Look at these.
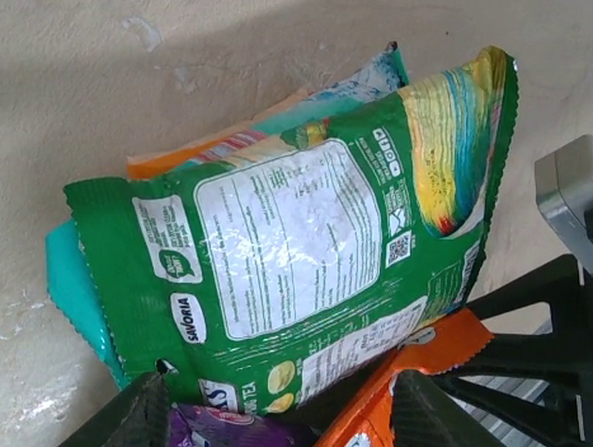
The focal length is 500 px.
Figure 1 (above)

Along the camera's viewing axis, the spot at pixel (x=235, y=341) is 0.159 metres out.
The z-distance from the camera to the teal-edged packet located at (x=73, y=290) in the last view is 0.144 metres.
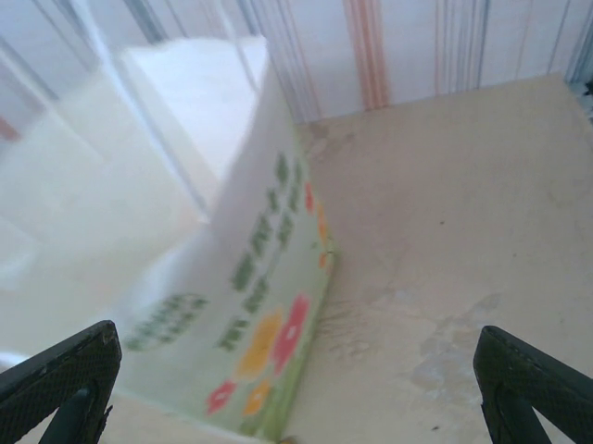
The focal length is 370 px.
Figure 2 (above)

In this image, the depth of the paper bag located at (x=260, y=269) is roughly 0.206 metres.
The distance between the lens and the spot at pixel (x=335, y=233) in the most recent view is 0.440 metres.
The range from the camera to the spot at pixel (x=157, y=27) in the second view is 0.471 metres.
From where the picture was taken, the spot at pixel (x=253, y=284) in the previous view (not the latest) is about 0.148 metres away.
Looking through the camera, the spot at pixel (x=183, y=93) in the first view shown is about 0.194 metres away.
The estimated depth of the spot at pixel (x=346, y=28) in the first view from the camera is 0.234 metres.
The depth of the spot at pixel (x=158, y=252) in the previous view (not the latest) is 0.136 metres.
